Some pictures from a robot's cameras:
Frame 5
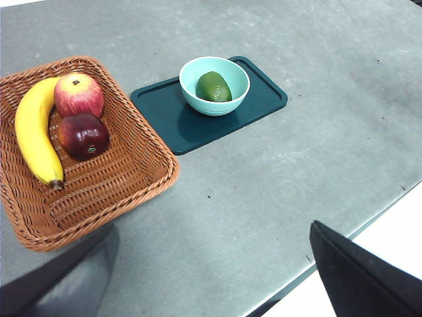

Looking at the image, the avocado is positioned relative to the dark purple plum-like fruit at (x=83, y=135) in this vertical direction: up.
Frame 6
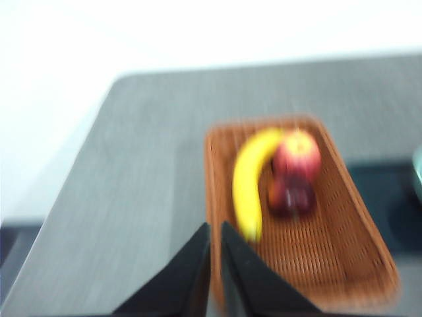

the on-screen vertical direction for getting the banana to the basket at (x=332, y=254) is down
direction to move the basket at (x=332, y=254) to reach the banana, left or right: left
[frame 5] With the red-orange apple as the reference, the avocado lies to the right in the picture.
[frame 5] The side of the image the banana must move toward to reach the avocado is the right.
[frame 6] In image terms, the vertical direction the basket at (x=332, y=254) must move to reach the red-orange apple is up.
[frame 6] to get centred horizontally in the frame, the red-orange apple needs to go left.
